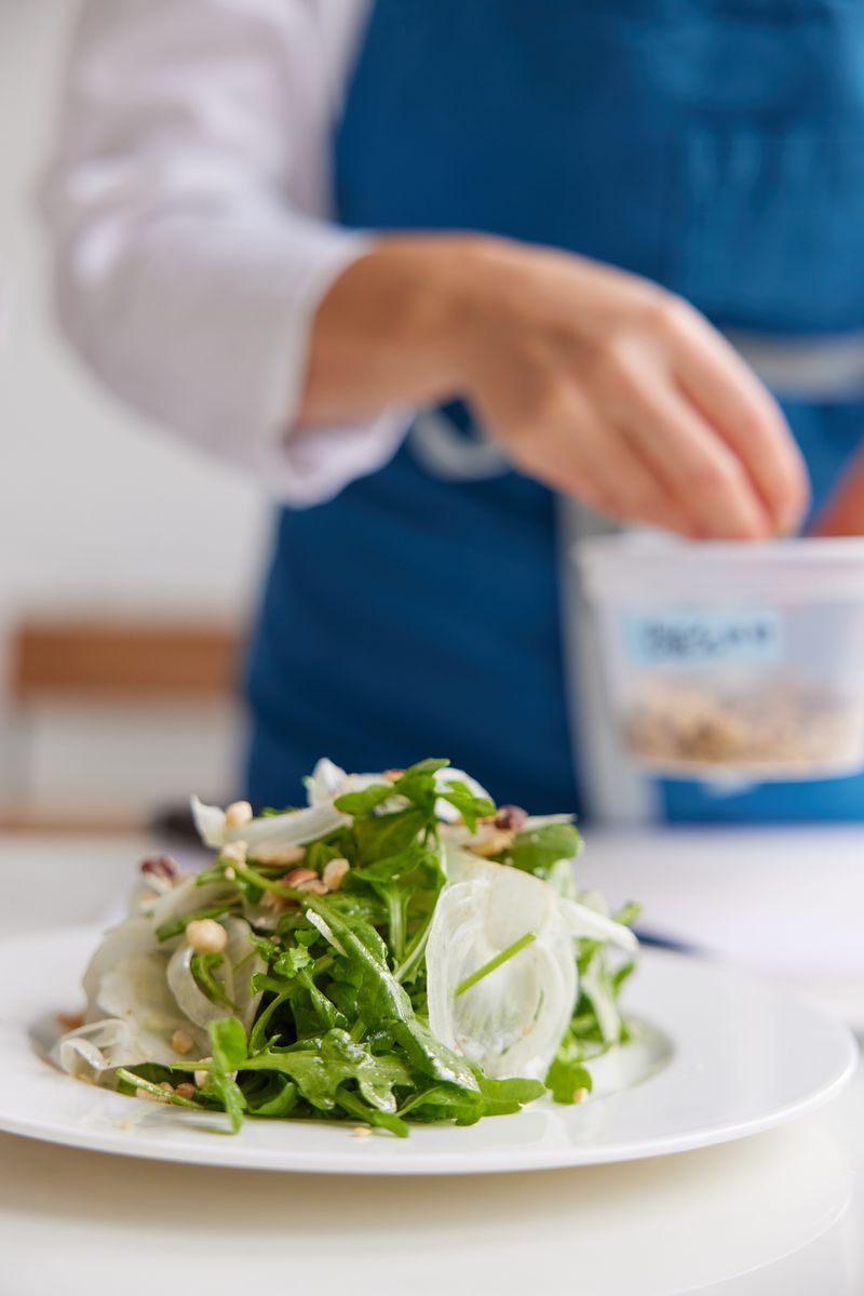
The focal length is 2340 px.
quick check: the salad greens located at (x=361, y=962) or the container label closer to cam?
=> salad greens
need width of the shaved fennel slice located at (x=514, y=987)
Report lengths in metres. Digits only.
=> 0.041
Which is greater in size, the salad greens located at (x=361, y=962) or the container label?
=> salad greens
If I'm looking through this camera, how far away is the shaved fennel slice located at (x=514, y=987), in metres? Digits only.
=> 0.651
